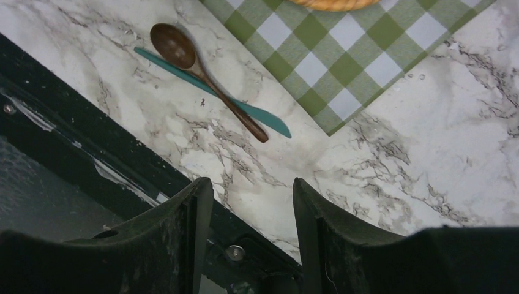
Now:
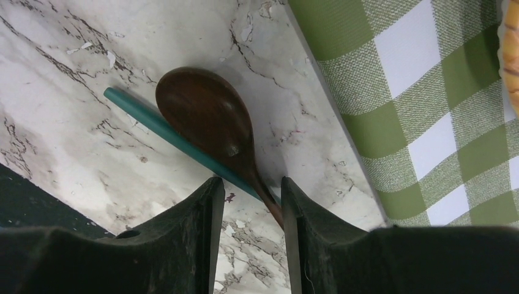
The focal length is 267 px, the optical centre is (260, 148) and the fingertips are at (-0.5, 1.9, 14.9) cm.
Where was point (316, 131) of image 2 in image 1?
[227, 46]
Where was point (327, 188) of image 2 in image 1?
[250, 82]
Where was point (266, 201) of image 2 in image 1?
[223, 99]
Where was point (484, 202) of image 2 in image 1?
[335, 62]
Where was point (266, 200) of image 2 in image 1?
[223, 98]
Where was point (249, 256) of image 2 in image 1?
[229, 151]
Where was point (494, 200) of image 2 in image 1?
[340, 60]
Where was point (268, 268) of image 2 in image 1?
[246, 162]
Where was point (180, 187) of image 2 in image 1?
[176, 101]
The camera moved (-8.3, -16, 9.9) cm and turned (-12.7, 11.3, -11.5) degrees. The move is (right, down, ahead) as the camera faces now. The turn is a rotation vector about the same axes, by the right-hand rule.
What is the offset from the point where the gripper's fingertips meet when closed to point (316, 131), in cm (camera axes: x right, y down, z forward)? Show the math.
Same point in image 1: (227, 46)
Lens distortion: small
Corrected for the turn = (227, 46) rotated by (12.7, -11.3, 11.5) degrees = (195, -47)
Disparity in y = -47 - 131 = -178 px
Pixels from centre = -47 - 148 = -195 px
Depth = (focal length * move down - pixels from centre * move ahead) / disparity = (267 * (-16) - (-195) * 9.9) / (-178) = (-4272 - (-1930.5)) / (-178) = -2341.5 / (-178) = 13.2 cm
Right of the camera = (x - centre x) * depth / focal length = (316 - 260) * 13.2 / 267 = 2.8 cm
Down from the camera = (y - centre y) * depth / focal length = (131 - 148) * 13.2 / 267 = -0.8 cm
Offset = (right, down, depth) - fingertips = (2.8, -0.8, 13.2) - (-0.5, 1.9, 14.9) = (3.3, -2.7, -1.7) cm
Between the fingers? no
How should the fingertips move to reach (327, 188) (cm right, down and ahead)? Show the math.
Same point in image 1: (250, 82)
Lens distortion: small
Corrected for the turn = (250, 82) rotated by (12.7, -11.3, 11.5) degrees = (215, 6)
Disparity in y = 6 - 188 = -182 px
Pixels from centre = 6 - 148 = -142 px
Depth = (focal length * move down - pixels from centre * move ahead) / disparity = (267 * (-16) - (-142) * 9.9) / (-182) = (-4272 - (-1405.8)) / (-182) = -2866.2 / (-182) = 15.7 cm
Right of the camera = (x - centre x) * depth / focal length = (327 - 260) * 15.7 / 267 = 3.9 cm
Down from the camera = (y - centre y) * depth / focal length = (188 - 148) * 15.7 / 267 = 2.4 cm
Offset = (right, down, depth) - fingertips = (3.9, 2.4, 15.7) - (-0.5, 1.9, 14.9) = (4.4, 0.5, 0.8) cm
Between the fingers? maybe
